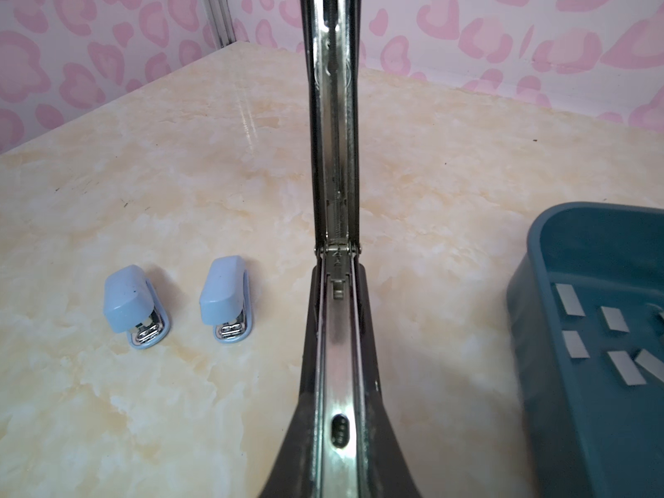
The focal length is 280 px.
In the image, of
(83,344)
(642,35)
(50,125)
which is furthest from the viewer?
(50,125)

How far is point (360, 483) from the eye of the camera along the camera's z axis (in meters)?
0.058

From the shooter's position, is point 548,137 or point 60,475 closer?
point 60,475

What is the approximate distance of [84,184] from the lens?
0.326 m

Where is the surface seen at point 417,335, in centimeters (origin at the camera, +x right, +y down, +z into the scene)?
(6.3, 6.0, 20.5)

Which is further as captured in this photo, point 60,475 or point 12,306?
point 12,306

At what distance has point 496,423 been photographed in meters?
0.170

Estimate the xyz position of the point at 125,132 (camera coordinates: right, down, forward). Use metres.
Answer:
(-0.286, -0.151, 0.392)

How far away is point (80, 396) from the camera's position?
190mm

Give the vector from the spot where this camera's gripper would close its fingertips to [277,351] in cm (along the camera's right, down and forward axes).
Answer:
(-4.0, 1.8, 10.7)

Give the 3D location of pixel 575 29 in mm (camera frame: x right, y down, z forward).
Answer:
(318, -268, 358)

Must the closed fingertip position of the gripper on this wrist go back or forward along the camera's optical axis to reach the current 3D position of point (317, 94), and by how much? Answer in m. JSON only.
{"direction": "forward", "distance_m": 0.021}

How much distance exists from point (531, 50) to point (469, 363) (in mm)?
438

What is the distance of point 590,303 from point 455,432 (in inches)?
5.64

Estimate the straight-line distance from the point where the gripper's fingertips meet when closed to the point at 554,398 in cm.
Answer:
11.4

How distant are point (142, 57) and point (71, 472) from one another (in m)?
0.632

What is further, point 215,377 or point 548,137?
point 548,137

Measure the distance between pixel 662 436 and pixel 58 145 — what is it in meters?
0.642

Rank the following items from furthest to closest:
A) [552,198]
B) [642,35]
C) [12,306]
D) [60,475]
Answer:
1. [642,35]
2. [552,198]
3. [12,306]
4. [60,475]

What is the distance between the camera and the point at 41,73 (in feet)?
1.436

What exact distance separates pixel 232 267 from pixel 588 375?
9.93 inches

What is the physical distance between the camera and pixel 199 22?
0.601 meters

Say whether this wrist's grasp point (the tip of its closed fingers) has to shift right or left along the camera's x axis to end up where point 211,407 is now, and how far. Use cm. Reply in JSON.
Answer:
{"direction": "left", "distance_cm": 7.9}

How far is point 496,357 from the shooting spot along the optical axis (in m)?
0.193

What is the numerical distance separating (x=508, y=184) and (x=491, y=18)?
0.263 m

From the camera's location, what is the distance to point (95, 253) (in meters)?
0.264

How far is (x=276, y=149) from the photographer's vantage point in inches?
13.90
